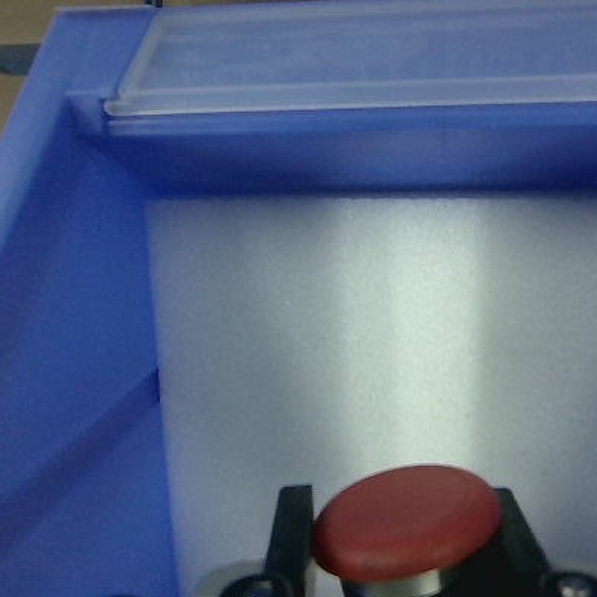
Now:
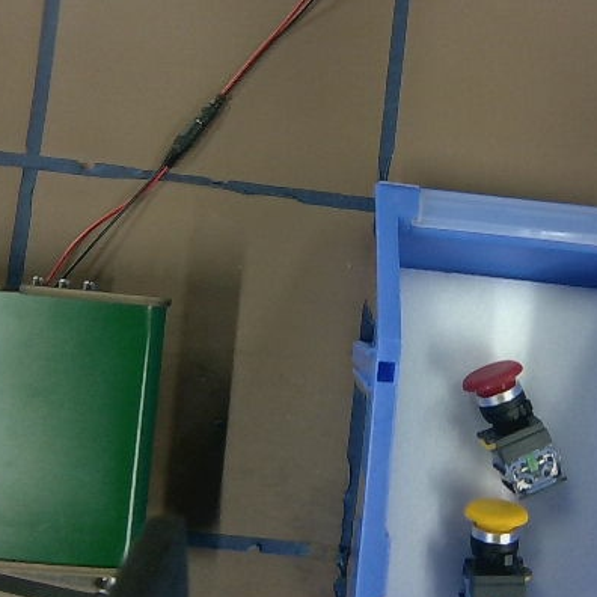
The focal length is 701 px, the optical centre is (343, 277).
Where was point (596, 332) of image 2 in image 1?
out of view
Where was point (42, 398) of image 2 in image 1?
out of view
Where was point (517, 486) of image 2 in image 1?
out of view
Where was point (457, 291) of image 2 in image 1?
[305, 238]
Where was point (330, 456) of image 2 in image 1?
hidden
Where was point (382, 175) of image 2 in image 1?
out of view
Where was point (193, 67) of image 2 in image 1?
out of view
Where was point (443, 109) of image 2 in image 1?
out of view
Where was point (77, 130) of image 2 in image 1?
out of view
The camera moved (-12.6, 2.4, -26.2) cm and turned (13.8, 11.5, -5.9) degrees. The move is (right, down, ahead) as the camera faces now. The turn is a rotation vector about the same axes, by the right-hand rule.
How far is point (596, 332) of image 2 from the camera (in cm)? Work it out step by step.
Match in image 1: out of view, so can't triangulate
Depth ≈ 45.9 cm
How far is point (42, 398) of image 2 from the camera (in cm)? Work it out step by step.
Match in image 1: out of view, so can't triangulate
Depth ≈ 39.9 cm
